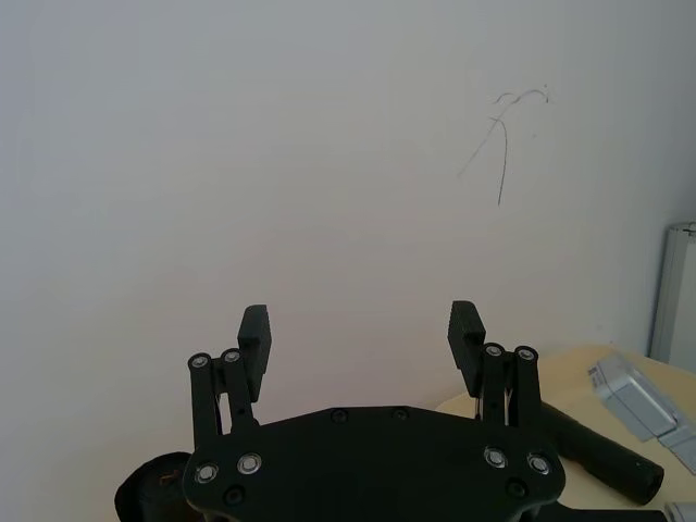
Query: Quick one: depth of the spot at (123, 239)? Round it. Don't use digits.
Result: thirty-three centimetres
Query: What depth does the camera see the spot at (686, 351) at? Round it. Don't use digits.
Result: seventy-six centimetres
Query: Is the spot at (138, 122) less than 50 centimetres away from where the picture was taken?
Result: yes
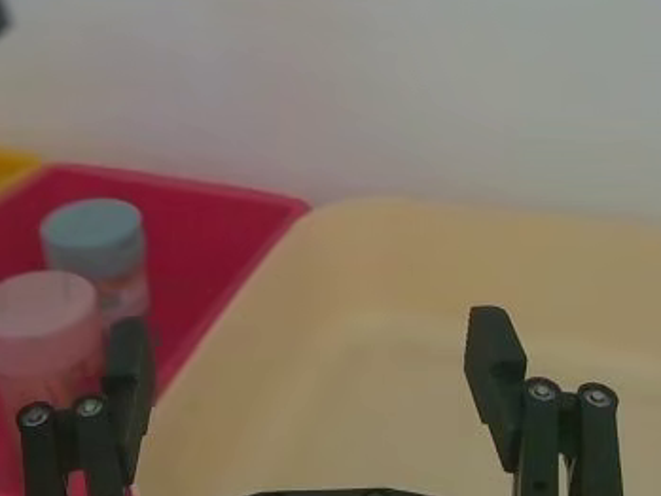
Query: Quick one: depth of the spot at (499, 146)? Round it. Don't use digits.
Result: forty-two centimetres
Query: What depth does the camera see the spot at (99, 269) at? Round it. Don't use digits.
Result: thirty-five centimetres
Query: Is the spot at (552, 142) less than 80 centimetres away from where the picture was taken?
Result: yes
